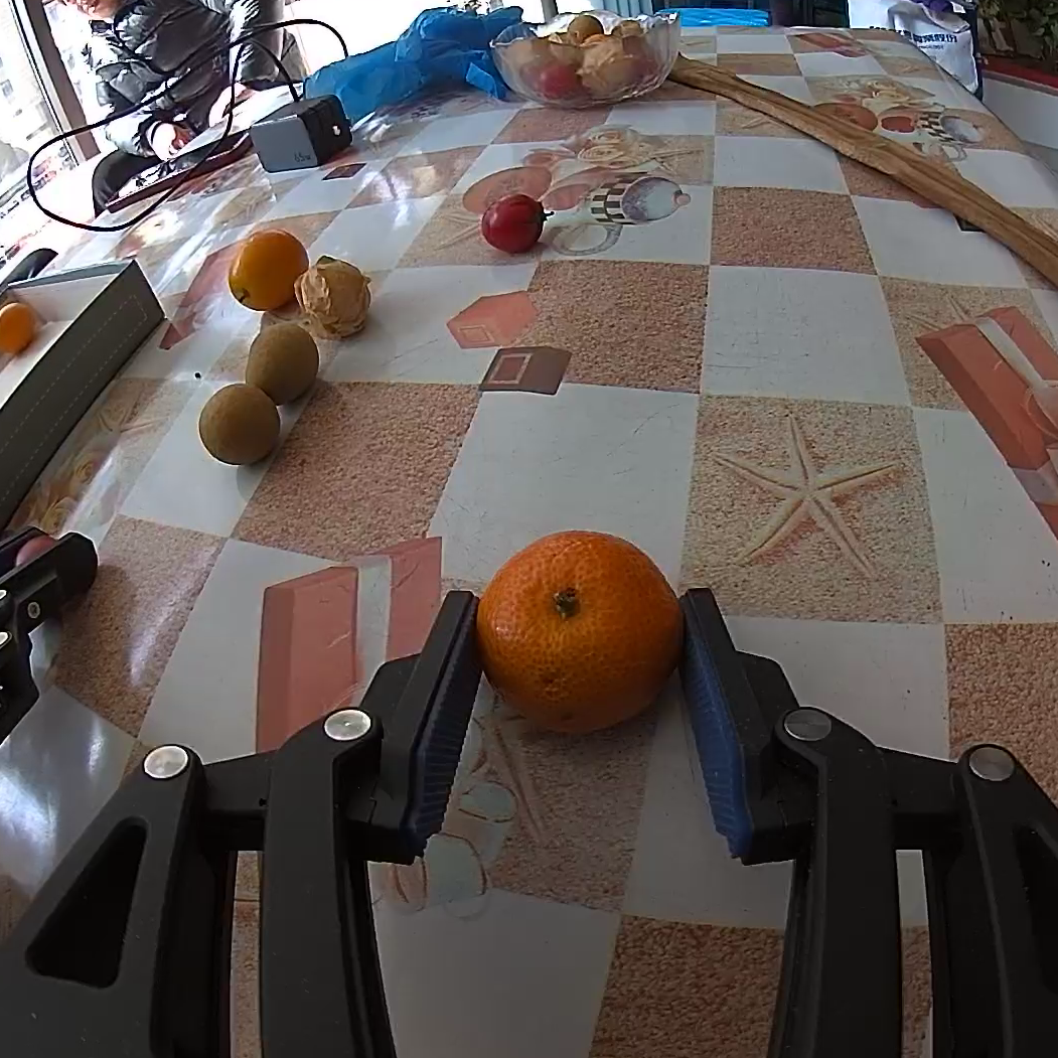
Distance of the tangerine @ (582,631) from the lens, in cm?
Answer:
Approx. 9.9 cm
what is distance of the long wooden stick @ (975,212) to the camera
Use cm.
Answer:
Approx. 20.5 cm
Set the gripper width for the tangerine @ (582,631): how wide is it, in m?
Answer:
Approx. 0.035 m
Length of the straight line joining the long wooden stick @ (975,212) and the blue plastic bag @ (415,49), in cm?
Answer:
Approx. 38.5 cm
